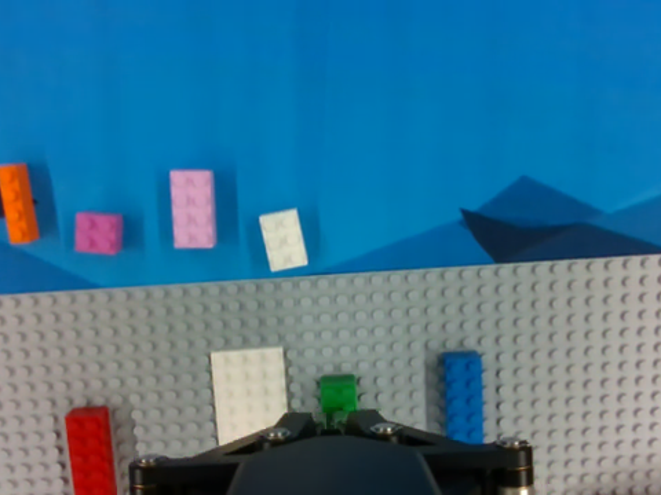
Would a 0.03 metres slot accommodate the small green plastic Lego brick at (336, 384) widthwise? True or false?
True.
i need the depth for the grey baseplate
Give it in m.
It's roughly 0.283 metres from the lens.
